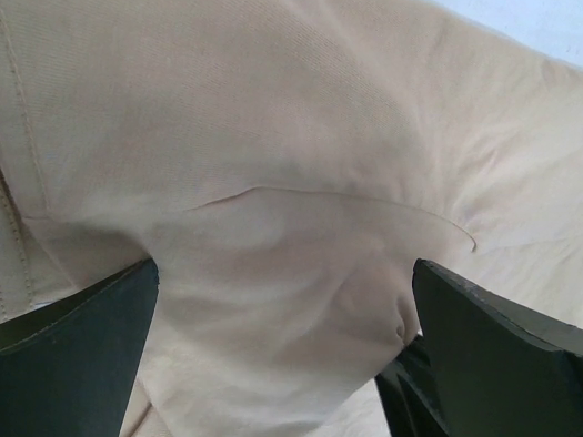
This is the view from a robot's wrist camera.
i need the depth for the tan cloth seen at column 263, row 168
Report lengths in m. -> 0.149 metres
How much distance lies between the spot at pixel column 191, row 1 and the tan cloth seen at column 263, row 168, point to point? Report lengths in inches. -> 2.2 inches
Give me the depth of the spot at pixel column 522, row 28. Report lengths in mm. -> 211 millimetres
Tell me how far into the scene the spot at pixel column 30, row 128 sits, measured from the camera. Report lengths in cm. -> 10.5 centimetres
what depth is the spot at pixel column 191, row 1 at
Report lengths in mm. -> 115 millimetres
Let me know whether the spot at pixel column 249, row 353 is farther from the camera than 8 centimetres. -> Yep
